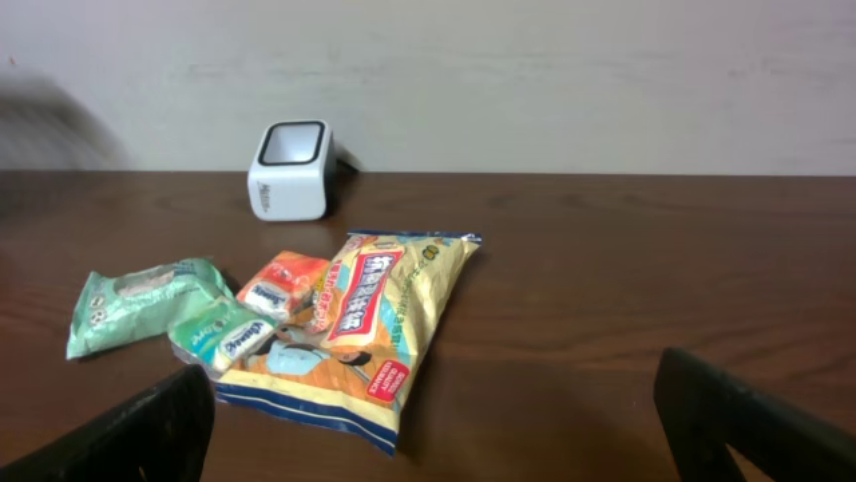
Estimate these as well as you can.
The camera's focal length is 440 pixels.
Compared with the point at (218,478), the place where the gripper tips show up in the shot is higher.
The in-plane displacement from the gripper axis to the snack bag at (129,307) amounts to 9.0 inches to the left and 4.5 inches down.
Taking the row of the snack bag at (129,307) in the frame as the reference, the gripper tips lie below it.
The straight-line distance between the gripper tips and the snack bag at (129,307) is 12.9 inches.
